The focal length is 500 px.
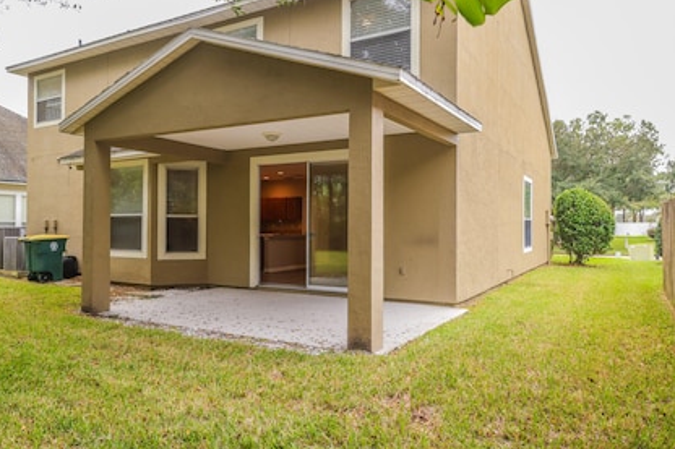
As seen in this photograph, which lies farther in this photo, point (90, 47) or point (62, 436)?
point (90, 47)

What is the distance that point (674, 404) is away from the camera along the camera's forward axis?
413 centimetres

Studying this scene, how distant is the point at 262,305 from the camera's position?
27.2 ft

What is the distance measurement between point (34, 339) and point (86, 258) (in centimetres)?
163

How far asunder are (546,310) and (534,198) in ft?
24.4

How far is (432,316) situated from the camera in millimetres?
7411

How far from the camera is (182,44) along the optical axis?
247 inches

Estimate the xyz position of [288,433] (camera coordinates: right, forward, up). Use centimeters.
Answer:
(-35, 362, -145)

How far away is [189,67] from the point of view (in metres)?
6.45

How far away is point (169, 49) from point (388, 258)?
4.78 metres

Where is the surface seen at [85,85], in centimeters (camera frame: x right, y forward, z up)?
(-634, 1210, 352)

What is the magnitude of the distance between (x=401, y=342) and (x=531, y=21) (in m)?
10.5

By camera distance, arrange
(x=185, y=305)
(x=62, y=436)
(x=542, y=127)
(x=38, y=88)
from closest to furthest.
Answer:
(x=62, y=436) < (x=185, y=305) < (x=38, y=88) < (x=542, y=127)

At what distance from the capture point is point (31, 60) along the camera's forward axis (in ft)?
40.5

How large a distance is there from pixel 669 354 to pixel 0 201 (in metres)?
19.1

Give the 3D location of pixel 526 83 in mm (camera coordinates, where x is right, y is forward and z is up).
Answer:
(5136, 13300, 3865)

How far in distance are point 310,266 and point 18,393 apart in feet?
18.9

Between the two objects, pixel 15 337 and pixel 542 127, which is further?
pixel 542 127

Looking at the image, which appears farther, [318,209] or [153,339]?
[318,209]

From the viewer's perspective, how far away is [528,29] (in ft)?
42.4

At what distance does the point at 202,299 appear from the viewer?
8902 millimetres

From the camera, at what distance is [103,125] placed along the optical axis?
7.26 m

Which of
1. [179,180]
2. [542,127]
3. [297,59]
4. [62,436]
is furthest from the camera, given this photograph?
[542,127]
